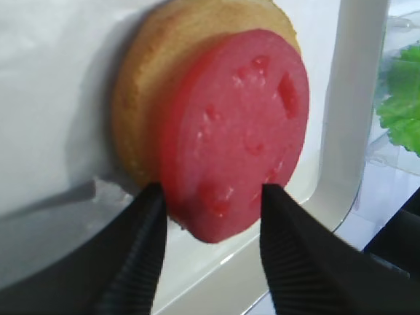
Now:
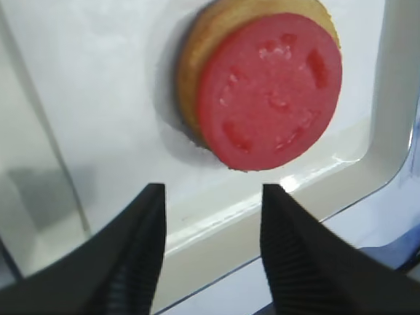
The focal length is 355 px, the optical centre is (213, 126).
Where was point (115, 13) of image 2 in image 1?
[17, 2]
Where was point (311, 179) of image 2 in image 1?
hidden
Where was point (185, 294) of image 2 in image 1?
out of view
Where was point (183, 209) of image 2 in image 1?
hidden
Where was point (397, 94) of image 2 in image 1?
[346, 125]
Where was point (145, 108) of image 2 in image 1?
[63, 148]
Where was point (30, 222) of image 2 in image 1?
out of view
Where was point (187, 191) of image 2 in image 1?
hidden
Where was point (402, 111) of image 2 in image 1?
[352, 143]
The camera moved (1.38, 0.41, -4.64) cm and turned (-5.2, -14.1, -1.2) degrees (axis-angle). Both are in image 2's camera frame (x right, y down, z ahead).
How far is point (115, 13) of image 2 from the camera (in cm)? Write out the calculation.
In image 1: (17, 2)
Lens distortion: small
With the camera's turn undone = (17, 2) rotated by (5.2, 14.1, 1.2) degrees = (117, -25)
Disparity in y = -25 − 13 = -38 px
Pixels from centre = -25 − 126 = -151 px
Depth = (focal length × move down − pixels from centre × move ahead) ÷ disparity = (355 × 0.41 − (-151) × (-4.64)) ÷ (-38) = (145.55 − 700.64) ÷ (-38) = -555.09 ÷ (-38) = 14.6 cm
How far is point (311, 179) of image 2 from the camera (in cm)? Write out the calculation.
In image 1: hidden, so can't triangulate
Depth ≈ 25.7 cm
